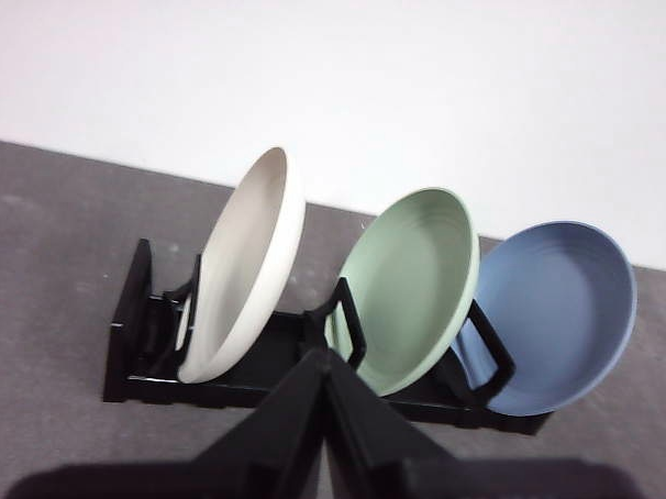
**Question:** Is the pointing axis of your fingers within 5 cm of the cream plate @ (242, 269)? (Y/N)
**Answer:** N

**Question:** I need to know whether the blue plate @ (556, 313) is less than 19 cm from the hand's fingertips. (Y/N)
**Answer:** N

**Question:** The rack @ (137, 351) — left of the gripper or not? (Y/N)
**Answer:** Y

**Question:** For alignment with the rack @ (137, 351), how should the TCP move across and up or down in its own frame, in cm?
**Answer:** left by 15.5 cm, then down by 14.3 cm

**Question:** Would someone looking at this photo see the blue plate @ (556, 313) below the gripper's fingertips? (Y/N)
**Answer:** N

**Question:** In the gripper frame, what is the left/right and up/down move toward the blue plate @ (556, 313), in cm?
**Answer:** right by 22.8 cm, then down by 14.6 cm

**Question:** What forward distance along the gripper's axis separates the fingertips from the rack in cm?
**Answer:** ~26.1 cm

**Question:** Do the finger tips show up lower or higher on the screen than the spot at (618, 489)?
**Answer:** higher

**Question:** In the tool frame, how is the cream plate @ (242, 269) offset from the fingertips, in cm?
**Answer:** left by 6.9 cm, then down by 8.1 cm, then forward by 28.9 cm

